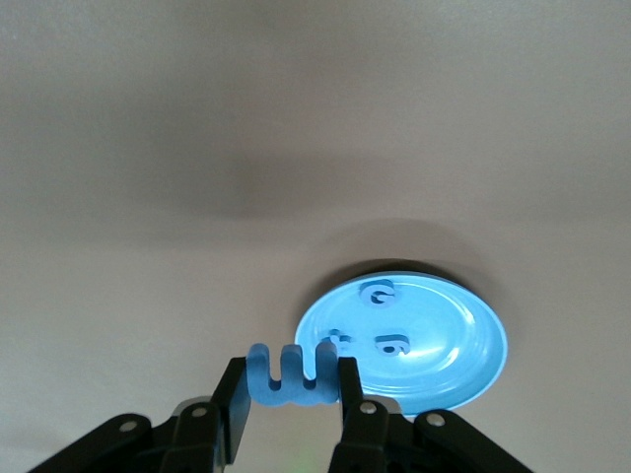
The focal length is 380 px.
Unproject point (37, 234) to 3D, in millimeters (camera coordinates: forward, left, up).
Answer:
(371, 274, 4)

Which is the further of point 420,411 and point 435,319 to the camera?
point 420,411

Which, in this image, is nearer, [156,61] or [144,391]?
[156,61]

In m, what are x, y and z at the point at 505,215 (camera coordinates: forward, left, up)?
(0.301, -0.149, 0.018)

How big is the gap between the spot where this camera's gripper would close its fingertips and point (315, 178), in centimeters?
17.7

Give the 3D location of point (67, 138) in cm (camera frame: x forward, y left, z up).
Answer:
(31.2, 20.7, 8.2)

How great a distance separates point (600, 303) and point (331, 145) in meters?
0.275

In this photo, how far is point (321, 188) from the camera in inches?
12.15

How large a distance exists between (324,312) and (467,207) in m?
0.162

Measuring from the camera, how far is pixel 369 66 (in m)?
0.256

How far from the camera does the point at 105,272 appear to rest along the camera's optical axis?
38.8cm

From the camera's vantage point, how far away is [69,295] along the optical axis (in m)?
0.412

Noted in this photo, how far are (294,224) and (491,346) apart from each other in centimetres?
22.0

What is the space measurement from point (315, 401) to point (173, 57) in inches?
9.79

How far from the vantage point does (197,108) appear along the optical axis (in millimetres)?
286

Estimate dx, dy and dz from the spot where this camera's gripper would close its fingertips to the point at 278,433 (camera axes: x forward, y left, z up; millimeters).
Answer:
(343, 42, -201)

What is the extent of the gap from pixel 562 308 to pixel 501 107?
199 millimetres

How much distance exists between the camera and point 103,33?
26.5 centimetres

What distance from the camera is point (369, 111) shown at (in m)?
0.272

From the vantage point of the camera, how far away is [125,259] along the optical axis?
0.374m

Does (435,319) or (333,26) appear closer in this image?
(333,26)

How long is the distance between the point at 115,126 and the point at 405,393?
383 mm

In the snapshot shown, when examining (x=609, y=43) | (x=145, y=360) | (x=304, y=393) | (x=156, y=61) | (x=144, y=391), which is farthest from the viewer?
(x=144, y=391)

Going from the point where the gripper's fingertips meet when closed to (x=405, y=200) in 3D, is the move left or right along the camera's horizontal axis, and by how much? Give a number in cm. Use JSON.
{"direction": "right", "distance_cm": 8.1}

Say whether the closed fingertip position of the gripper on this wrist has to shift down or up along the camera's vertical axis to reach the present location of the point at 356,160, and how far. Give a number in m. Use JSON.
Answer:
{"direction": "up", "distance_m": 0.119}

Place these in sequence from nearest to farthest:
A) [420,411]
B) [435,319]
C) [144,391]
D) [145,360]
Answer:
[435,319] < [420,411] < [145,360] < [144,391]

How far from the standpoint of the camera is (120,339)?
0.443 meters
